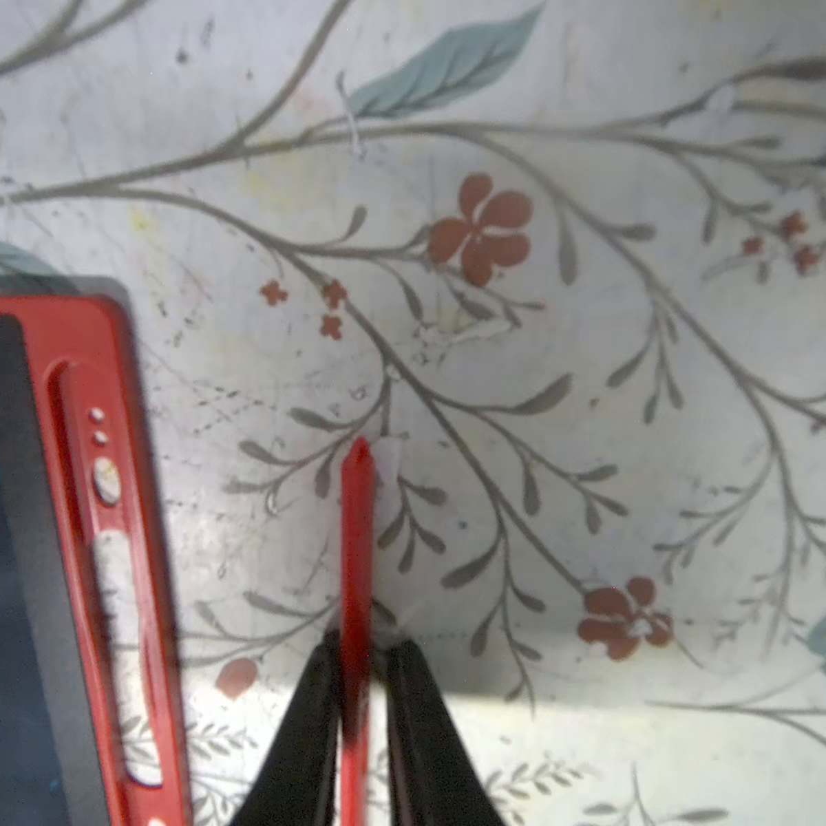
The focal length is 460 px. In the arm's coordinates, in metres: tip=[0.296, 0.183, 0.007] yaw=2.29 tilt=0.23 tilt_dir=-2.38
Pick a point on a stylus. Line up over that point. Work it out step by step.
Stylus: at (355, 544)
Where the gripper would land: (374, 669)
Gap right in the image ≈ -0.004 m
Gap up in the image ≈ 0.029 m
Image right, in the arm's axes = (cos(yaw), sin(yaw)) = (cos(2.29), sin(2.29)) = (-0.659, 0.752)
Image up, in the arm's axes = (-sin(yaw), cos(yaw)) = (-0.752, -0.659)
Move = gap right · image right + gap up · image up = -0.004 · (-0.659, 0.752) + 0.029 · (-0.752, -0.659) = (-0.019, -0.022) m
New position = tip + move = (0.296, 0.183) + (-0.019, -0.022) = (0.277, 0.161) m
Length of the move = √((-0.019)² + (-0.022)²) = 0.029 m
Already lined up (within 0.02 m)? 0.029 ≥ 0.02, so no
